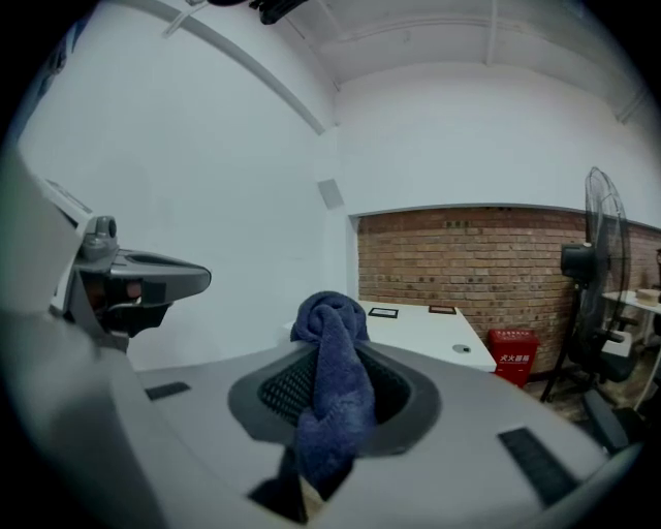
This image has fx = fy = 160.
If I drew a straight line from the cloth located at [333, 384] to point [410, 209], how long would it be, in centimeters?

118.5 centimeters

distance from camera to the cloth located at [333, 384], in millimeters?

66 millimeters

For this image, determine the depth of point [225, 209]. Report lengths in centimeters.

51.8 centimeters

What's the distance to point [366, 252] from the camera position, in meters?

1.300 meters

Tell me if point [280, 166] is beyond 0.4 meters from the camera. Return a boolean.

true

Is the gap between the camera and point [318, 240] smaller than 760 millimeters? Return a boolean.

false

